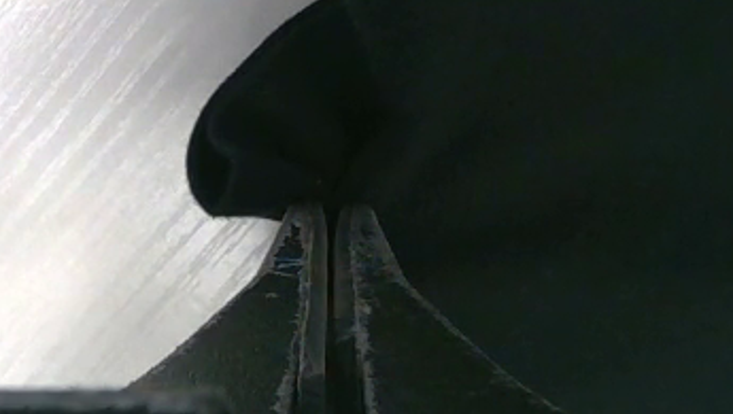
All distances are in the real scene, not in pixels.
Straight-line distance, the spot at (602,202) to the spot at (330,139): 5.9 cm.
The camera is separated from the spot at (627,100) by 18.2 cm.
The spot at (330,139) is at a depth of 17.5 cm.
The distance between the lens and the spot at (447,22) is 16.7 cm.
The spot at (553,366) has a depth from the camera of 20.6 cm.
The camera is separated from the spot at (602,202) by 19.0 cm.
